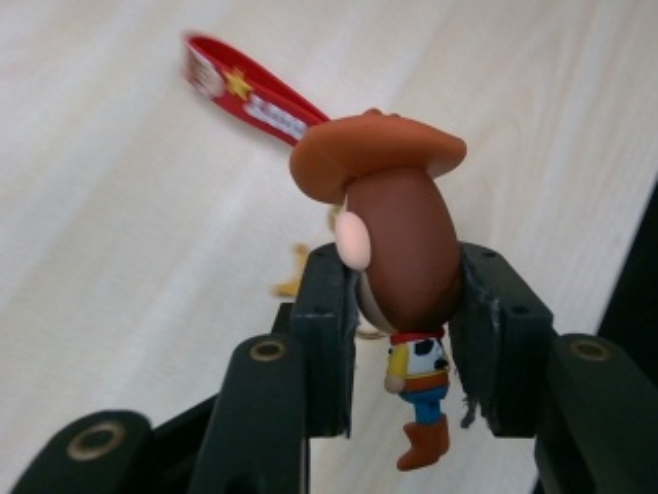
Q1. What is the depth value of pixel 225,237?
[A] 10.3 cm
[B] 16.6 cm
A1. B

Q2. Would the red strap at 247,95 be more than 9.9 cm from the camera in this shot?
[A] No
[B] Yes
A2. B

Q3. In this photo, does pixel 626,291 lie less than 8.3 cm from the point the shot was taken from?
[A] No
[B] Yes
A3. A

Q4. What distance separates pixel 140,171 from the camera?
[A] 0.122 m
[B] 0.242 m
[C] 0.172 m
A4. C

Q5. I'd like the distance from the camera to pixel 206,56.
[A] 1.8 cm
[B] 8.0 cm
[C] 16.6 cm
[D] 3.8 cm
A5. C

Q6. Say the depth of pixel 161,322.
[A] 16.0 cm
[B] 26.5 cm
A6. A

